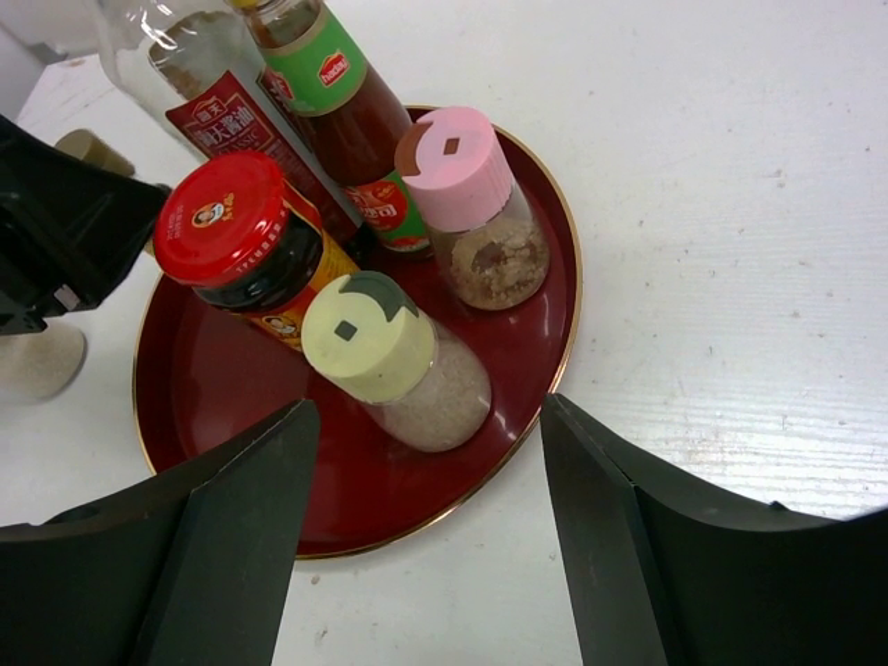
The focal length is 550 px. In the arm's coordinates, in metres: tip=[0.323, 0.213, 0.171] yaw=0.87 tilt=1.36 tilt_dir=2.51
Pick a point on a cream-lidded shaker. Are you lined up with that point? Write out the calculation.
Cream-lidded shaker: at (368, 340)
Spot straight below the gripper: (537, 504)
Offset right in the image ~ -0.039 m
Offset up in the image ~ 0.045 m
Image right, in the arm's axes = (cos(yaw), sin(yaw)) = (cos(0.87), sin(0.87)) = (0.645, 0.764)
Image up, in the arm's axes = (-sin(yaw), cos(yaw)) = (-0.764, 0.645)
Move = offset right * image right + offset up * image up = -0.039 * (0.645, 0.764) + 0.045 * (-0.764, 0.645) = (-0.060, -0.001) m
Target = tip + move = (0.323, 0.213) + (-0.060, -0.001) = (0.263, 0.212) m
Distance to move = sqrt((-0.060)**2 + (-0.001)**2) = 0.060 m
Lined up (within 0.02 m)? 0.060 >= 0.02, so no
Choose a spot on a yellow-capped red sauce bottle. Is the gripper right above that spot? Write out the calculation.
Yellow-capped red sauce bottle: at (340, 104)
Spot straight below the gripper: (537, 504)
Offset right in the image ~ -0.048 m
Offset up in the image ~ 0.153 m
Image right, in the arm's axes = (cos(yaw), sin(yaw)) = (cos(0.87), sin(0.87)) = (0.645, 0.764)
Image up, in the arm's axes = (-sin(yaw), cos(yaw)) = (-0.764, 0.645)
Move = offset right * image right + offset up * image up = -0.048 * (0.645, 0.764) + 0.153 * (-0.764, 0.645) = (-0.148, 0.062) m
Target = tip + move = (0.323, 0.213) + (-0.148, 0.062) = (0.175, 0.275) m
Distance to move = sqrt((-0.148)**2 + 0.062**2) = 0.160 m
Lined up (within 0.02 m)? 0.160 >= 0.02, so no
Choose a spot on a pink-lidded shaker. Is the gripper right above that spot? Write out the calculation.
Pink-lidded shaker: at (455, 167)
Spot straight below the gripper: (537, 504)
Offset right in the image ~ -0.002 m
Offset up in the image ~ 0.120 m
Image right, in the arm's axes = (cos(yaw), sin(yaw)) = (cos(0.87), sin(0.87)) = (0.645, 0.764)
Image up, in the arm's axes = (-sin(yaw), cos(yaw)) = (-0.764, 0.645)
Move = offset right * image right + offset up * image up = -0.002 * (0.645, 0.764) + 0.120 * (-0.764, 0.645) = (-0.093, 0.076) m
Target = tip + move = (0.323, 0.213) + (-0.093, 0.076) = (0.230, 0.289) m
Distance to move = sqrt((-0.093)**2 + 0.076**2) = 0.120 m
Lined up (within 0.02 m)? 0.120 >= 0.02, so no
